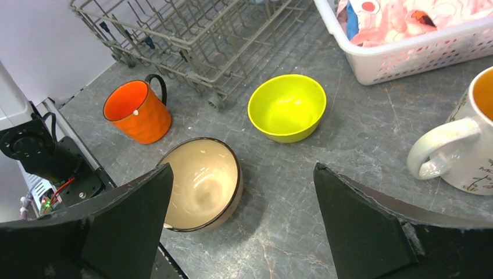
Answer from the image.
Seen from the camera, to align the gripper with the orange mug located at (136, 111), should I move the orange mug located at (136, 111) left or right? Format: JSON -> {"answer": "right"}
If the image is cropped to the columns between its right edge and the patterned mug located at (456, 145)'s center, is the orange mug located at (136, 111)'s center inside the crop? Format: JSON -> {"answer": "no"}
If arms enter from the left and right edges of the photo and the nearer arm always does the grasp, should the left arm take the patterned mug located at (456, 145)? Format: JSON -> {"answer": "no"}
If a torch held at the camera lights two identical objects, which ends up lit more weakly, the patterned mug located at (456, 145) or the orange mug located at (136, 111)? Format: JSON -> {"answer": "the orange mug"}
